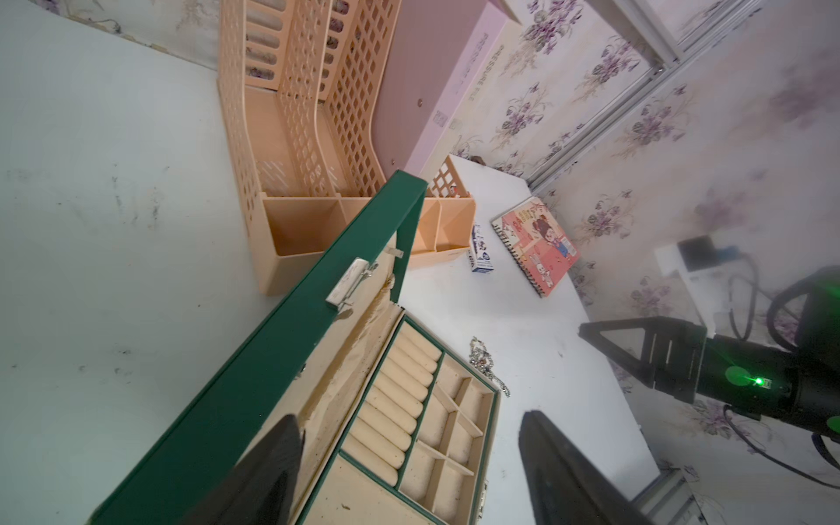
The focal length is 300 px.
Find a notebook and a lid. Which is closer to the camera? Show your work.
Notebook: pixel (535, 239), depth: about 72.2 cm
Lid: pixel (197, 451), depth: about 10.7 cm
Compare the depths: 10.7 < 72.2
Closer to the camera: lid
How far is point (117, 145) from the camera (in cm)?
33.0
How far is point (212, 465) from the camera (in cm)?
10.6
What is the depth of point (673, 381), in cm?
26.4
